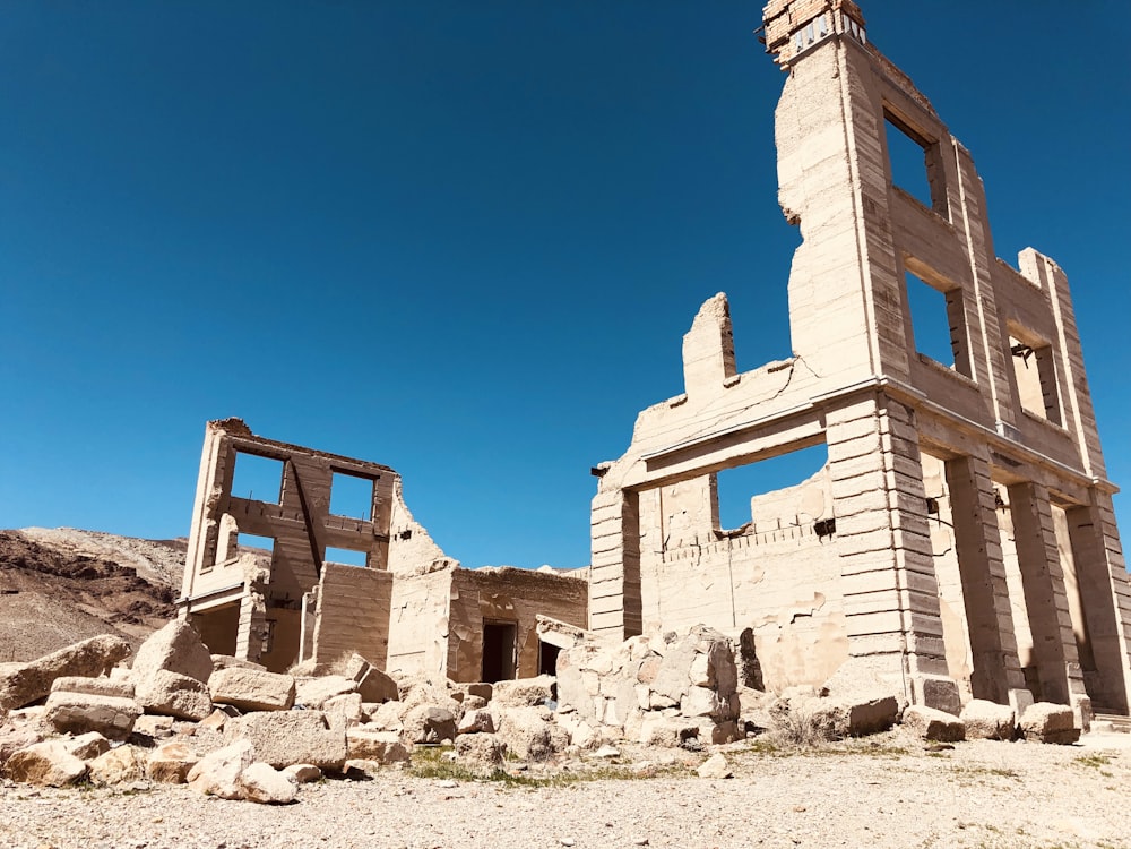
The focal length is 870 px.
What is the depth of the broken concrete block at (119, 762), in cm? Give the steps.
Endpoints: (88, 764), (144, 764)
Physical size ≈ 36.0 cm
Size in pixels = 144 - 88 = 56 px
Distance = focal length · physical size / size in pixels = 870 · 36.0 / 56 = 559.3 cm
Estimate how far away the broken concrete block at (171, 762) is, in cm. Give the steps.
Endpoints: (146, 761), (198, 761)
Physical size ≈ 33.9 cm
Size in pixels = 198 - 146 = 52 px
Distance = focal length · physical size / size in pixels = 870 · 33.9 / 52 = 567.2 cm
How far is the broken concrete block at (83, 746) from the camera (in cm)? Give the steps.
Endpoints: (67, 751), (108, 740)
Physical size ≈ 29.2 cm
Size in pixels = √((108 - 67)² + (751 - 740)²) = 42 px
Distance = focal length · physical size / size in pixels = 870 · 29.2 / 42 = 604.9 cm
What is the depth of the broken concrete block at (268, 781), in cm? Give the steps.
Endpoints: (238, 784), (296, 784)
Physical size ≈ 34.5 cm
Size in pixels = 296 - 238 = 58 px
Distance = focal length · physical size / size in pixels = 870 · 34.5 / 58 = 517.5 cm
